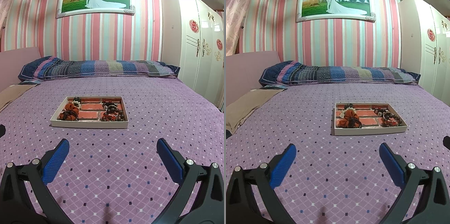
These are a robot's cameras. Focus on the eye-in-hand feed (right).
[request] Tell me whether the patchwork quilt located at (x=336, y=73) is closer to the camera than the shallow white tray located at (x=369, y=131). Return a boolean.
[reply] False
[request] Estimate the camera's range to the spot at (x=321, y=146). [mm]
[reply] 362 millimetres.
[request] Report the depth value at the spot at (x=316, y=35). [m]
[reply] 1.416 metres.
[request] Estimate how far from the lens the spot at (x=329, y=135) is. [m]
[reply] 0.418 metres.
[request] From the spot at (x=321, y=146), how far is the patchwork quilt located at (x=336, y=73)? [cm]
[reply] 98.3 centimetres.
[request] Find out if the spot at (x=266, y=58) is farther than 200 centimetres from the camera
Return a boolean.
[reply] False
